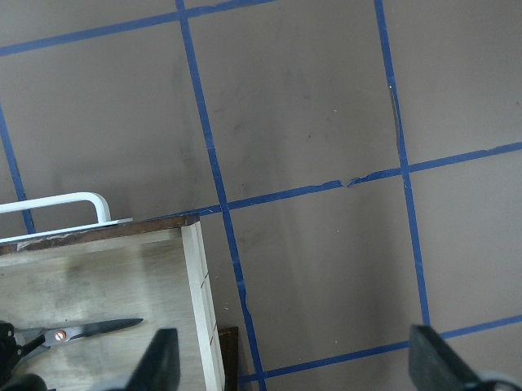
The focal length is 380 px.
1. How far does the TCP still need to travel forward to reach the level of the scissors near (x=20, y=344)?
about 7.5 in
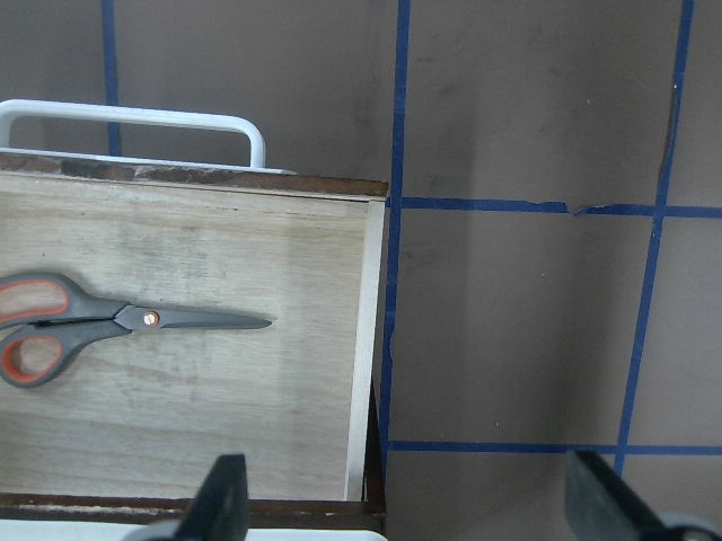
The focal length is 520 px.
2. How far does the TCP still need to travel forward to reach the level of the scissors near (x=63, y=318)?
about 7.4 in
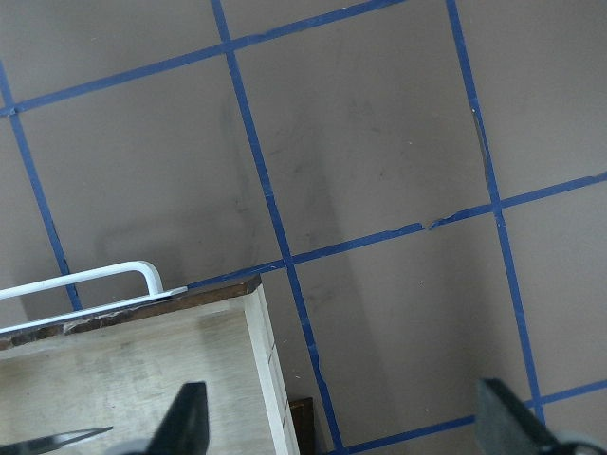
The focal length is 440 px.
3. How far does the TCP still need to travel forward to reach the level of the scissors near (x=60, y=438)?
about 5.2 in
